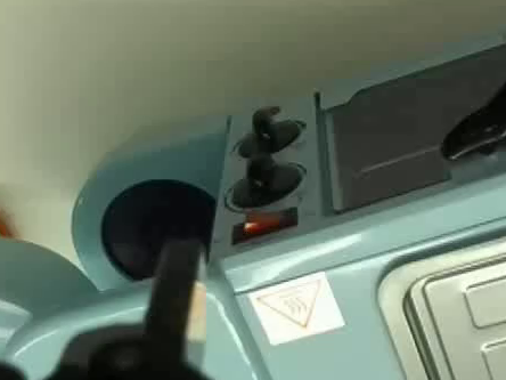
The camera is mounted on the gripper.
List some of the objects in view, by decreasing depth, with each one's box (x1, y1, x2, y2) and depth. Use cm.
- black round object: [100, 180, 215, 281], 54.8 cm
- black round object: [238, 107, 302, 157], 45.6 cm
- black round object: [231, 153, 303, 209], 41.9 cm

